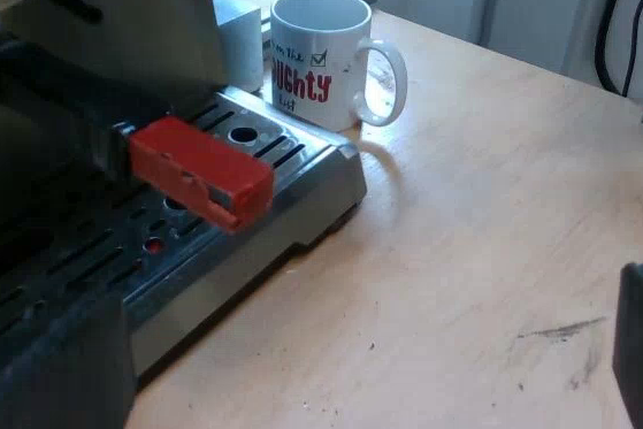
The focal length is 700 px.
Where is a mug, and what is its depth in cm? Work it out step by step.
Pixel: (322, 43)
Endpoints: (273, 62), (402, 58)
Apparent size = √((402 − 273)² + (62 − 58)²) = 129 px
Actual size ≈ 10.4 cm
Depth = focal length × actual size / apparent size = 700 × 10.4 / 129 = 56.4 cm
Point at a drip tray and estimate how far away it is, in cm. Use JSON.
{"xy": [89, 234], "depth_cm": 38.6}
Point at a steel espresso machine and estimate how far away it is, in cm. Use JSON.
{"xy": [143, 221], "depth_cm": 39.7}
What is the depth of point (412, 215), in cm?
50.3
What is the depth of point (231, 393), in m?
0.38
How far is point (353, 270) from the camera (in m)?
0.45
